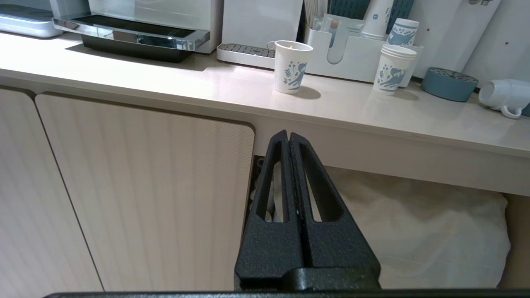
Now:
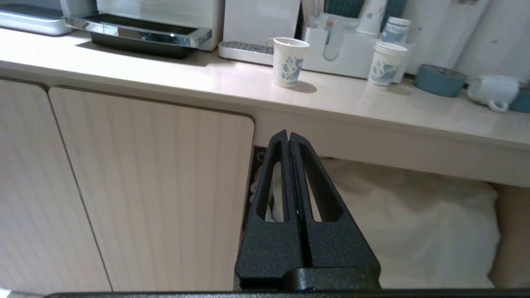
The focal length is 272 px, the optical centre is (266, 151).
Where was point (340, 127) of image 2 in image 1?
[345, 136]
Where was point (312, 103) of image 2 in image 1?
[315, 110]
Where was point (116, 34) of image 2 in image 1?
[108, 36]
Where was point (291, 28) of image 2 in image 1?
[293, 30]
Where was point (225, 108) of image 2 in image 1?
[223, 116]
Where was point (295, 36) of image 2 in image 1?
[298, 38]
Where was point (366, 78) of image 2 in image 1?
[372, 83]
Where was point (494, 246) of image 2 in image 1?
[504, 257]
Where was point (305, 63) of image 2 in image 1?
[308, 67]
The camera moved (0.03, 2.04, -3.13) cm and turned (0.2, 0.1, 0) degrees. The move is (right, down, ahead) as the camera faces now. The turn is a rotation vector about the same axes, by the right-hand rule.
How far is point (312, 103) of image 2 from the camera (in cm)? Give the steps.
In image 1: (315, 110)
Lens distortion: small
Corrected for the turn = (315, 110) rotated by (-0.2, -0.1, 0) degrees = (314, 111)
Parallax in y = 111 − 103 = 8 px, too small to triangulate
Depth ≈ 52.8 cm
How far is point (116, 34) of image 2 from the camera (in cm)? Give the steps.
In image 1: (108, 36)
Lens distortion: small
Corrected for the turn = (108, 36) rotated by (-0.2, -0.1, 0) degrees = (108, 37)
Parallax in x = 108 − 116 = -8 px, too small to triangulate
Depth ≈ 58.5 cm
